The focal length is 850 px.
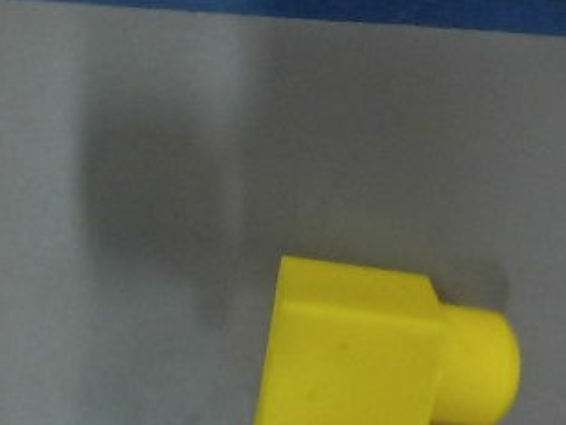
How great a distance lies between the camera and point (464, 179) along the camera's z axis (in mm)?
200

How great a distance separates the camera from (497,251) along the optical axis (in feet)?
0.67

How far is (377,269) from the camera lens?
0.21 metres

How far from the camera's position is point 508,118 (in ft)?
0.64

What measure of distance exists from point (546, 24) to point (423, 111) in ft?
0.11

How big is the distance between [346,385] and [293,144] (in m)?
0.06

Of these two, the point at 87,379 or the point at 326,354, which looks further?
the point at 87,379

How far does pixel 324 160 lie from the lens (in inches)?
7.85

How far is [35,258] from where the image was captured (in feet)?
0.68

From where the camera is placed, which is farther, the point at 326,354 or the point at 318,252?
the point at 318,252

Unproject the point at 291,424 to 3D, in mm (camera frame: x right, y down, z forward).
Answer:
(2, 44, 182)

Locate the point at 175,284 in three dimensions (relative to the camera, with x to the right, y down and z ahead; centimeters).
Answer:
(-2.6, 1.7, 20.8)

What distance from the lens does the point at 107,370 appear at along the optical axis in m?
0.21

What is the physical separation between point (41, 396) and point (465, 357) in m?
0.10

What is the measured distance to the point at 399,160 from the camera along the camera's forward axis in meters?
0.20

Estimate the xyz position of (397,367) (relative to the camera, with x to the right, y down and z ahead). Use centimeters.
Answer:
(2.4, 3.2, 17.9)

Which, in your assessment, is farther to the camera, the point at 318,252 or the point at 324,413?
the point at 318,252

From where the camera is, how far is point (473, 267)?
0.20 meters

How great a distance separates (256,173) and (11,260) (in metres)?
0.06
